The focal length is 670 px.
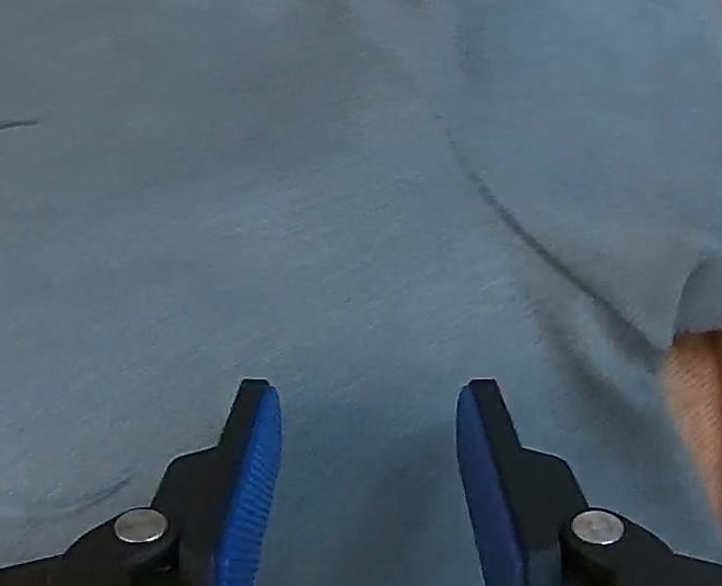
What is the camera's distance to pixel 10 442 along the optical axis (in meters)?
0.109

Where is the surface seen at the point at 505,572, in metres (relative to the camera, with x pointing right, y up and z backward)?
(0.018, -0.036, -0.079)

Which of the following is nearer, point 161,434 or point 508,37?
point 161,434

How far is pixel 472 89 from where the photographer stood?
170 mm

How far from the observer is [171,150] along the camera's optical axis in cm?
14.2

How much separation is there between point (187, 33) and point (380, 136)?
0.182ft

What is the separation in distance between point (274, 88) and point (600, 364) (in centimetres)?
10.0

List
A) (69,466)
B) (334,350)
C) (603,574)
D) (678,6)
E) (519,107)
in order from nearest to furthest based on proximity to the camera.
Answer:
(603,574) → (69,466) → (334,350) → (519,107) → (678,6)

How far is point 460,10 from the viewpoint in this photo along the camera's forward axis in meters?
0.179

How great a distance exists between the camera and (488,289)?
14.7 centimetres

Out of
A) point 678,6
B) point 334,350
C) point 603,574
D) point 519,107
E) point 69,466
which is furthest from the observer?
point 678,6

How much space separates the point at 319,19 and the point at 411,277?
0.251ft

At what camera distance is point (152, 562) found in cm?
7.3

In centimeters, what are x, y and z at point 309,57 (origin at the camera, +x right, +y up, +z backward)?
(-1.3, 5.9, -16.3)

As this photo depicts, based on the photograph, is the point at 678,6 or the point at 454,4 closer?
the point at 454,4

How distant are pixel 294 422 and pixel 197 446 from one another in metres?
0.019

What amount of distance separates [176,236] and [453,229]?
0.201 ft

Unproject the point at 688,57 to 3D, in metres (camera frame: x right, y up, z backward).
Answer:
(0.116, 0.080, -0.206)

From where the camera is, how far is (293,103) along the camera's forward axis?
0.156 meters

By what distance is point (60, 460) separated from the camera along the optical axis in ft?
0.365

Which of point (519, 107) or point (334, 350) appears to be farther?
point (519, 107)

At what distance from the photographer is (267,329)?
13.2 cm

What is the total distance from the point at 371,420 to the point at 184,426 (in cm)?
3.6
